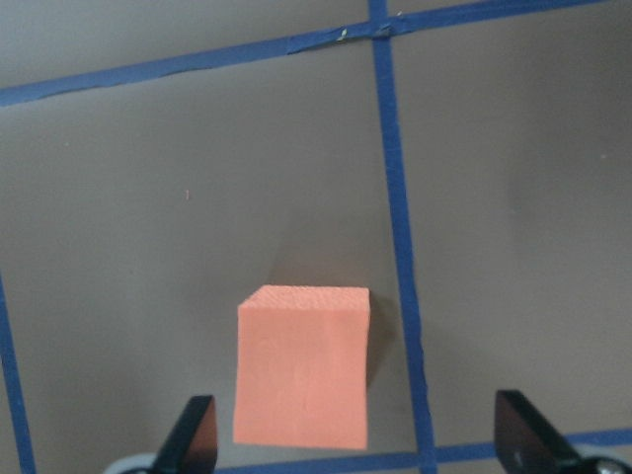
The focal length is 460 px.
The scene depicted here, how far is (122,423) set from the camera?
0.889 feet

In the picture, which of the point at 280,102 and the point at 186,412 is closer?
the point at 186,412

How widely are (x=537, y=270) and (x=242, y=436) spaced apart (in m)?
0.173

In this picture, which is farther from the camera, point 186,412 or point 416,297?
point 416,297

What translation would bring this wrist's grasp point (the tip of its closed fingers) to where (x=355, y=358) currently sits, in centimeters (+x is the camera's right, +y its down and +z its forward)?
(0.4, -0.6, 3.5)

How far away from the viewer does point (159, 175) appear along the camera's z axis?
25.8 centimetres

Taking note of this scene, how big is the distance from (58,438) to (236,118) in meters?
0.219

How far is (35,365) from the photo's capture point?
10.73 inches

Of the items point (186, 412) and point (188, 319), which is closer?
point (186, 412)

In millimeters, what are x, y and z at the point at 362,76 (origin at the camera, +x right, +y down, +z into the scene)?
(24, -87, 246)

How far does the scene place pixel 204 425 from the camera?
132 mm

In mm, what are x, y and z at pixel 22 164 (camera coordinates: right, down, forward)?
(-171, -43, 264)

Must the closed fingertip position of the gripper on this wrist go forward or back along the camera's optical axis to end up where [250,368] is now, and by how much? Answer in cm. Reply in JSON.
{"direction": "forward", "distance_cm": 4.0}

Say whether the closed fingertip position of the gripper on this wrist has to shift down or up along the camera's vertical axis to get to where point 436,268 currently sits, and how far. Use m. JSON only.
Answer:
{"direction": "up", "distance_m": 0.042}

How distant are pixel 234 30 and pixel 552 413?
272 mm

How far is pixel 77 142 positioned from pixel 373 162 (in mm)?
168

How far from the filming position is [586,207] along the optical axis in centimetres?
24.2

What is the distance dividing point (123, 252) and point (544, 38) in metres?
0.256

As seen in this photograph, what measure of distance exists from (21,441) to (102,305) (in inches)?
4.00

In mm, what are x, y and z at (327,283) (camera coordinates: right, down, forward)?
(6, 25, 255)

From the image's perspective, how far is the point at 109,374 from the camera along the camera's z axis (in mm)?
269

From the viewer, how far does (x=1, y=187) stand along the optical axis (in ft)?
0.873

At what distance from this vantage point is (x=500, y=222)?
0.245 meters

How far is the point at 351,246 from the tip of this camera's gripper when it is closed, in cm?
10.7

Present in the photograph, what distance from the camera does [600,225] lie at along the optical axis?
0.793ft
